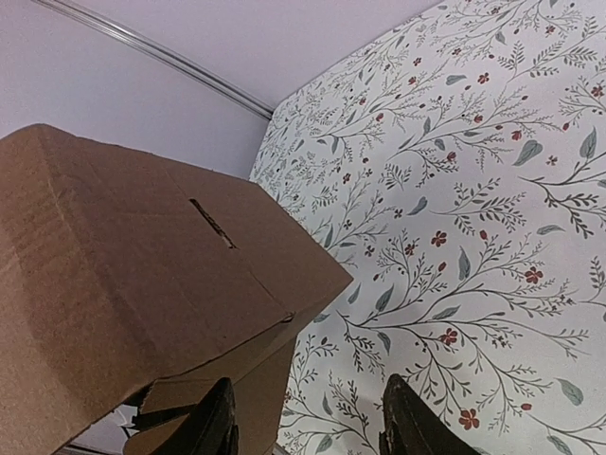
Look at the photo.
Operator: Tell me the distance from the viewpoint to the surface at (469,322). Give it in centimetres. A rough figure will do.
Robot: 24cm.
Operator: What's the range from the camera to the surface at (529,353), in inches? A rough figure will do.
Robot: 7in.
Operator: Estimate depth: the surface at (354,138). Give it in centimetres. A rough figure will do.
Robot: 49cm.
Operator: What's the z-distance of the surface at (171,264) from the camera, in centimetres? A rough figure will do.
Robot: 10cm.
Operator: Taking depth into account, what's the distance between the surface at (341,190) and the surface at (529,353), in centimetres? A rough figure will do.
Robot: 33cm.
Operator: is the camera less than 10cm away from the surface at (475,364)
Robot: Nope.
